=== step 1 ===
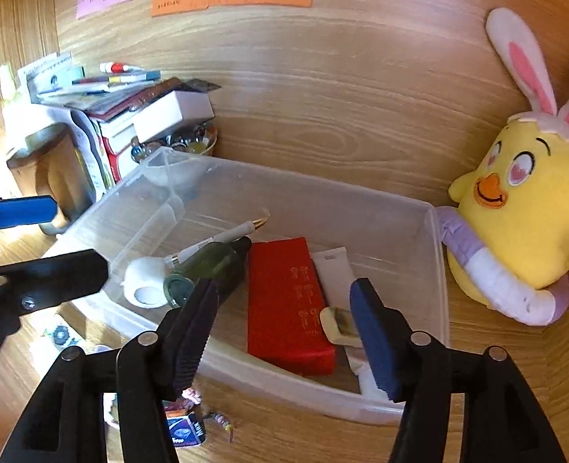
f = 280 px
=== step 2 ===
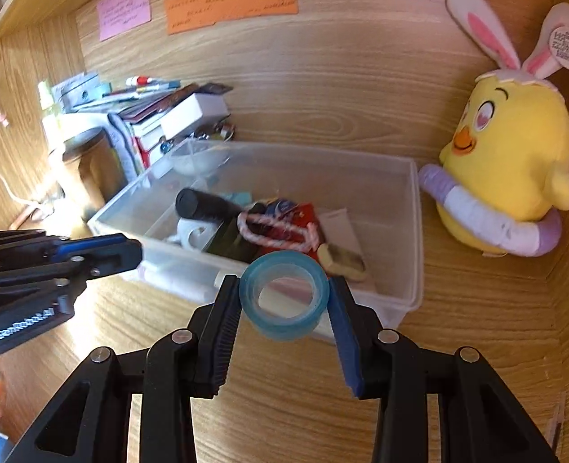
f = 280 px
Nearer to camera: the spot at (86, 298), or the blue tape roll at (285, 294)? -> the blue tape roll at (285, 294)
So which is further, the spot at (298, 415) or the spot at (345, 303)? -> the spot at (298, 415)
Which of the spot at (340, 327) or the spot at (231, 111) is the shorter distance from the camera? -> the spot at (340, 327)
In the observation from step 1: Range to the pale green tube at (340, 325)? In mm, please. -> 164 millimetres
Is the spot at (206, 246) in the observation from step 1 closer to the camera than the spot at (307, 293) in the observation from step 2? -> no
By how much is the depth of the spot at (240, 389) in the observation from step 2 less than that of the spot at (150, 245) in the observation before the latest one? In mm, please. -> 79 millimetres
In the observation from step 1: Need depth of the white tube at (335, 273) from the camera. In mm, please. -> 229 millimetres
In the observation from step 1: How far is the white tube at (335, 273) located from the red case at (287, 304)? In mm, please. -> 56 millimetres
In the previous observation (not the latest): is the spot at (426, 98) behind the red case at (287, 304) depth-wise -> yes
